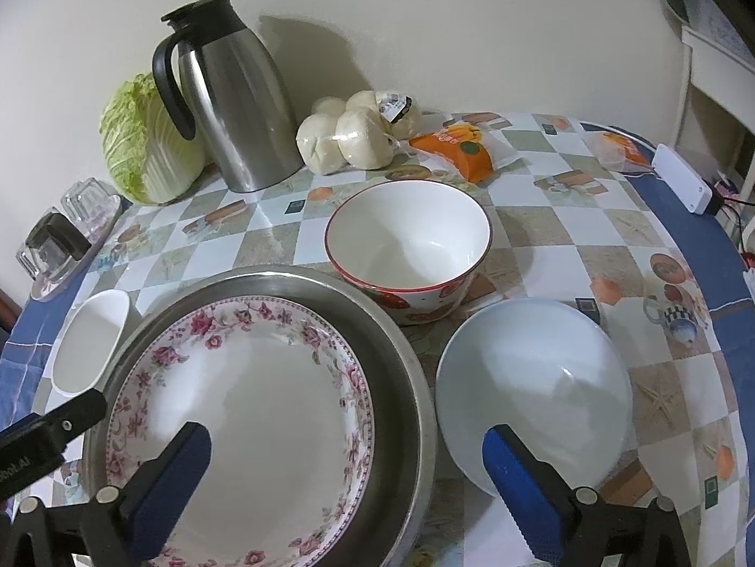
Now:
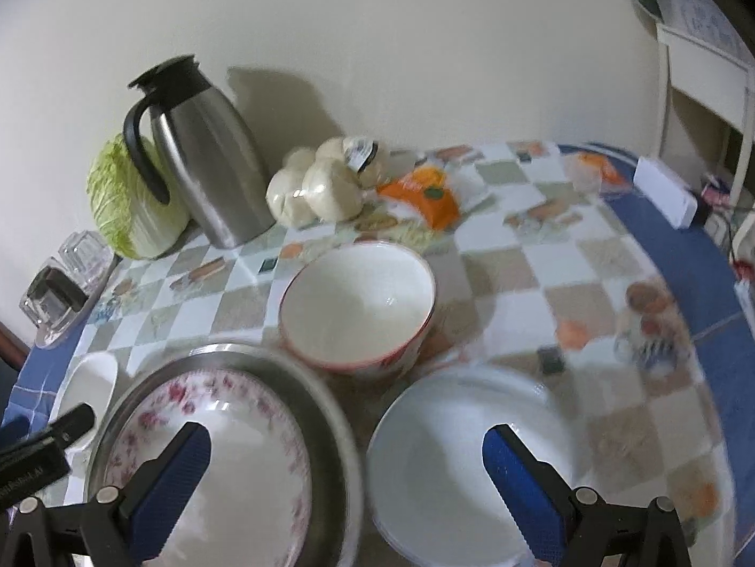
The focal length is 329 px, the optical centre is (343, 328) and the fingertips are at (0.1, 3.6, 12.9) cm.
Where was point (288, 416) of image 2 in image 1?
[341, 341]
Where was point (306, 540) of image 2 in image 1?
[369, 481]
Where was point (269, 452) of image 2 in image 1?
[314, 387]
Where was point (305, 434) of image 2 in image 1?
[362, 362]
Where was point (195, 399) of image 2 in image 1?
[222, 332]
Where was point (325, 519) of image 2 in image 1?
[387, 458]
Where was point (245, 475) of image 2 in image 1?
[281, 416]
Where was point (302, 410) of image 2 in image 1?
[358, 335]
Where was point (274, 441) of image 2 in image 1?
[321, 373]
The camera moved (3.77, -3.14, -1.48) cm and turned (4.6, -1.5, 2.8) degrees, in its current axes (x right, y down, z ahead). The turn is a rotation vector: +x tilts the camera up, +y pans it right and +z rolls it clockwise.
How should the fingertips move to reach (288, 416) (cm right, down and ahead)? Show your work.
Same point in image 1: (341, 341)
Lens distortion: small
Corrected for the turn = (341, 341) rotated by (-4.6, 1.5, -2.8) degrees = (351, 367)
Disparity in x = 351 − 288 = 63 px
Pixels from centre = 351 − 343 = 8 px
Depth = (focal length × move right − pixels from centre × move ahead) / disparity = (329 × 3.77 − 8 × (-1.48)) / 63 = (1240.33 − (-11.84)) / 63 = 1252.17 / 63 = 19.9 cm
Right of the camera ≈ -3.5 cm
Down from the camera ≈ 5.5 cm
Offset = (right, down, depth) − fingertips = (-3.5, 5.5, 19.9) − (0.1, 3.6, 12.9) = (-3.6, 1.9, 7.0) cm
Between the fingers? no
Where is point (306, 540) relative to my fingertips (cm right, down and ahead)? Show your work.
Same point in image 1: (369, 481)
Lens distortion: too large to triangulate
Estimated depth ≈ 14.2 cm
Right of the camera ≈ -1.9 cm
Down from the camera ≈ 10.8 cm
Offset = (right, down, depth) − fingertips = (-1.9, 10.8, 14.2) − (0.1, 3.6, 12.9) = (-2.0, 7.2, 1.3) cm
Between the fingers? no
